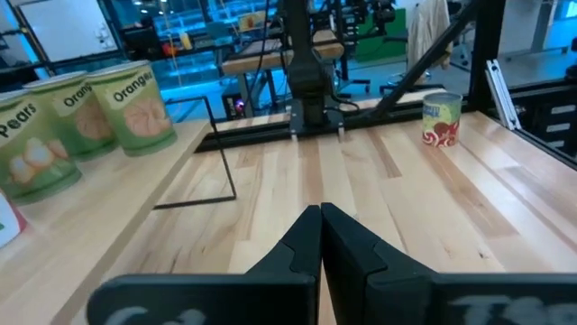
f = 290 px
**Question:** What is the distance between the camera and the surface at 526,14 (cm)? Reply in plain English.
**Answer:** Around 345.0 cm.

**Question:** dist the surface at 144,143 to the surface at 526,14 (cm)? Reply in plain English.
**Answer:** My estimate is 465.4 cm.

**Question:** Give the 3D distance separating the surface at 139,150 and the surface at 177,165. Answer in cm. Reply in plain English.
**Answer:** They're about 6.7 cm apart.

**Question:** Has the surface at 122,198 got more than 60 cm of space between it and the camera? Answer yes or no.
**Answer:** no

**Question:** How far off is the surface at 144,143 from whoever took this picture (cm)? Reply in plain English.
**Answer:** I'd say 35.0 cm.

